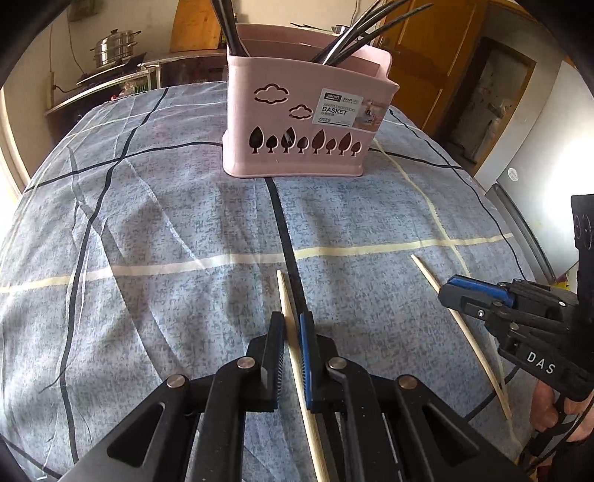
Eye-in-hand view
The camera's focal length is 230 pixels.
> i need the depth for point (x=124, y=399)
8.1 cm.
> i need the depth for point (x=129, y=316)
10.8 cm.
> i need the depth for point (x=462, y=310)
12.7 cm.
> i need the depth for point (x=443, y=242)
19.2 cm.
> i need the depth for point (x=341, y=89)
14.1 cm.
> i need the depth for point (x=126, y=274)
12.1 cm.
